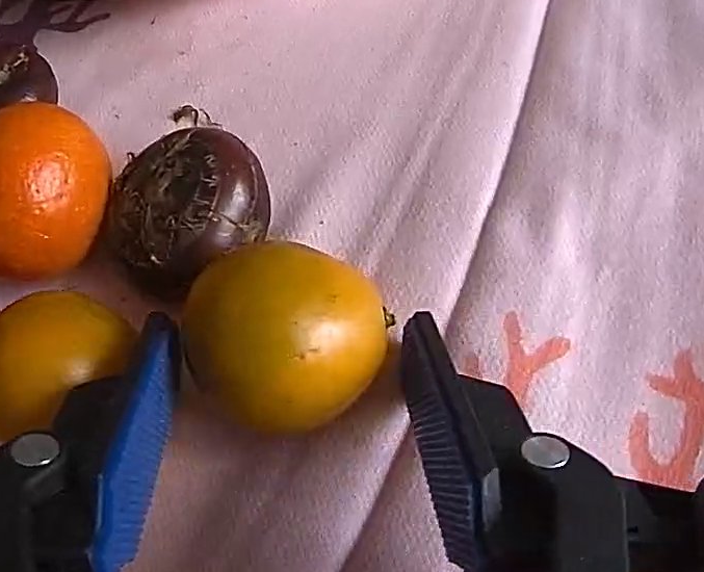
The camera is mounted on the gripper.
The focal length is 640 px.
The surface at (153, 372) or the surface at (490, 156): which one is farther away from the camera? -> the surface at (490, 156)
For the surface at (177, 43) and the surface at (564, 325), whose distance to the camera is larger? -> the surface at (177, 43)
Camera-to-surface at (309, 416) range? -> 113 millimeters
